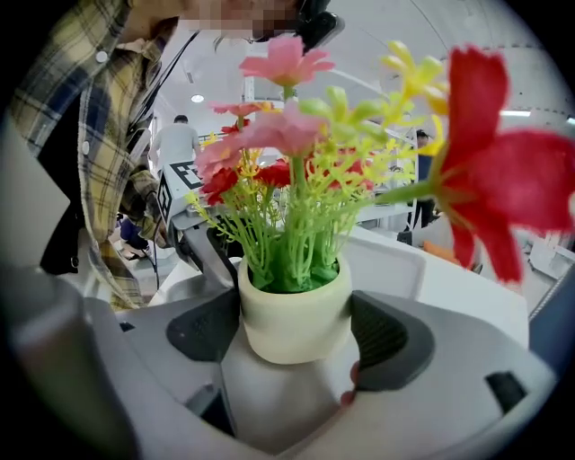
Input: Estimate depth: the spot at (x=411, y=234). Measure in centimeters.
Output: 69.9 cm
